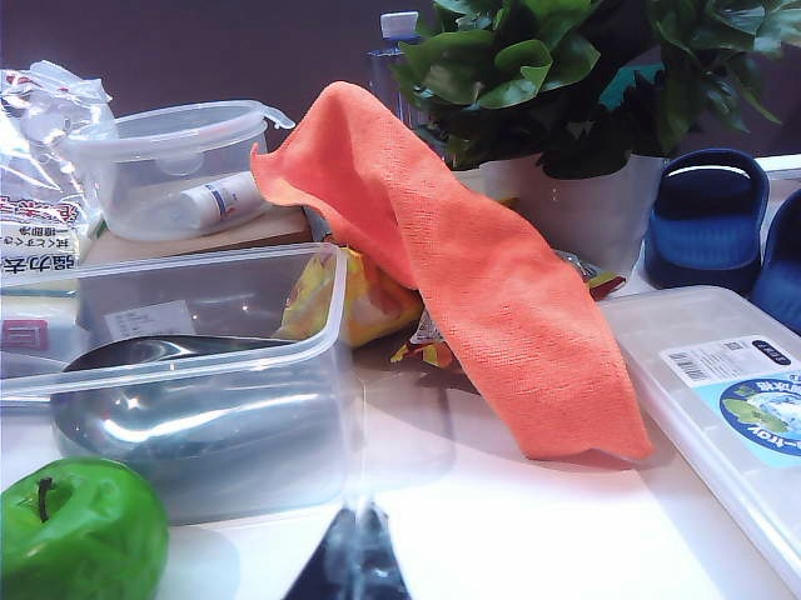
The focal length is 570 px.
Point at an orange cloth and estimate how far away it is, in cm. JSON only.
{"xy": [523, 328], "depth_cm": 31.3}
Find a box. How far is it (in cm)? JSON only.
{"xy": [234, 434], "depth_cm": 28.4}
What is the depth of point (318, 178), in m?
0.399
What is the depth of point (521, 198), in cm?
42.3
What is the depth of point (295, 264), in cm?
39.3
